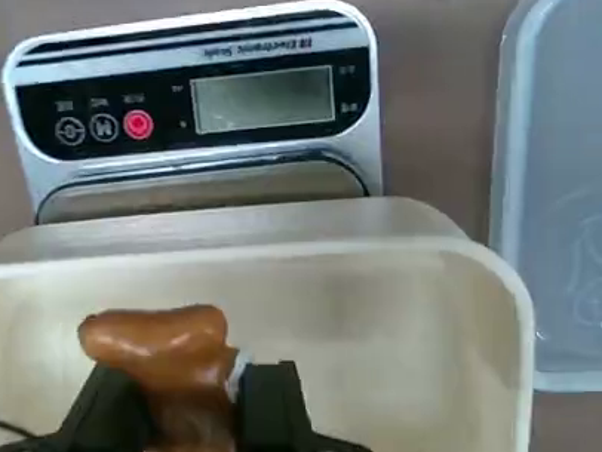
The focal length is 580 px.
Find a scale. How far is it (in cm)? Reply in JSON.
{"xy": [199, 105], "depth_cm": 22.5}
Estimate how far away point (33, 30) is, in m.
0.237
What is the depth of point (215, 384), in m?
0.131
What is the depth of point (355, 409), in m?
0.234
